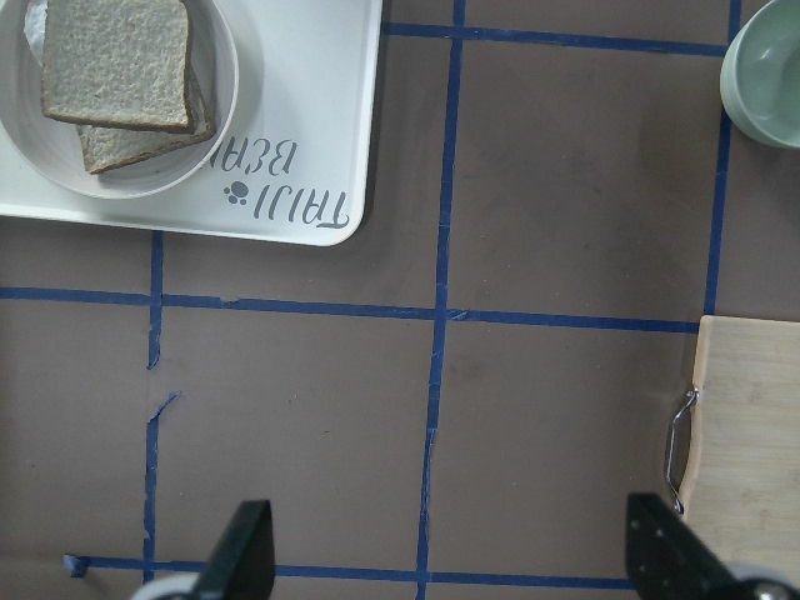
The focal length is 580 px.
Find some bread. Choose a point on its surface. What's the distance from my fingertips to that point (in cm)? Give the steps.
Where the fingertips would meet: pixel (445, 509), depth ≈ 16.0 cm
Bread: pixel (115, 69), depth ≈ 44.2 cm
Forward = object depth - fingertip depth = 44.2 - 16.0 = 28.2 cm
Right of the fingertips ≈ -23.1 cm
Down from the fingertips ≈ -23.4 cm
Straight-line distance = √(forward² + right² + down²) = √(28.2² + (-23.1)² + (-23.4)²) = 43.3 cm
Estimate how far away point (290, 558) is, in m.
0.519
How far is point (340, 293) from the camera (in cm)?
50.2
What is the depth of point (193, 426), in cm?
50.4
